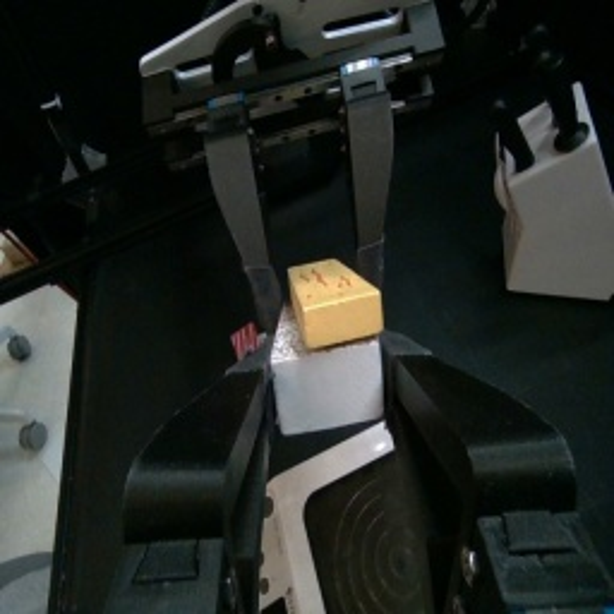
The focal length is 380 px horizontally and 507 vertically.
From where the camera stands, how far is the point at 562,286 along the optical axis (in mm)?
374

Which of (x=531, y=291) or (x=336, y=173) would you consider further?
(x=336, y=173)

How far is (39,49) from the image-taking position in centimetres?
61.2

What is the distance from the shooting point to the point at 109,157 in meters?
0.72

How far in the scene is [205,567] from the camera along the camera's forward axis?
0.07 meters

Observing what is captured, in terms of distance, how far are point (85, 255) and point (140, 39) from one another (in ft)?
0.96

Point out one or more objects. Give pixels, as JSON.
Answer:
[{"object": "sushi", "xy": [334, 308]}]

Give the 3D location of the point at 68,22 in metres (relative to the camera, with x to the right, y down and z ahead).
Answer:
(-0.384, -0.345, 0.602)

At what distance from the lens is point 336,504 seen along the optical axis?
30.0 cm

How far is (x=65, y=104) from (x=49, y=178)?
12.2 centimetres

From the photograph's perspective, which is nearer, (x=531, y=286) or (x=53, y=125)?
(x=531, y=286)

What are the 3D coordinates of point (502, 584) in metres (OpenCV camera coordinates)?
(0.034, 0.036, 0.064)

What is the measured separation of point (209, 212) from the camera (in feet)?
1.97

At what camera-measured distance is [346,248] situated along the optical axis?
49.0 centimetres

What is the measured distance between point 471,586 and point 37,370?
199.7cm

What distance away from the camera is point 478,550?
0.07 metres

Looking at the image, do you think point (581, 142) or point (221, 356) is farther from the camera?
point (221, 356)

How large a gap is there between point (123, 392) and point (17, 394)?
5.076ft
